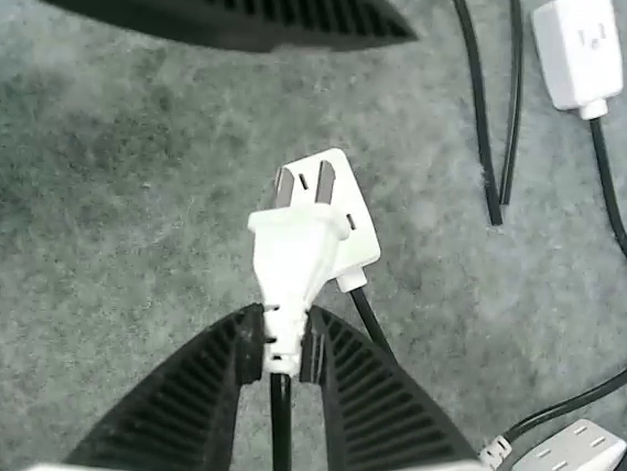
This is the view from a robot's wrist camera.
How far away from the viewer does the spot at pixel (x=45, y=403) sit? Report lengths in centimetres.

The camera is 19.6 centimetres from the spot at pixel (x=45, y=403).

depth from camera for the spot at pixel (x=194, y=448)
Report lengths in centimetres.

Roughly 8.5 centimetres from the viewpoint.

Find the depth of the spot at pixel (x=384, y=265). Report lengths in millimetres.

Approximately 224 millimetres.

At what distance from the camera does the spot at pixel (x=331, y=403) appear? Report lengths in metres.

About 0.099 metres from the camera.

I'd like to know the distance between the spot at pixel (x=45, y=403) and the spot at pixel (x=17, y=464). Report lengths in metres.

I'd say 0.026 metres.

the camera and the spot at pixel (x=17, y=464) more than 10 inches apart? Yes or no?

No.

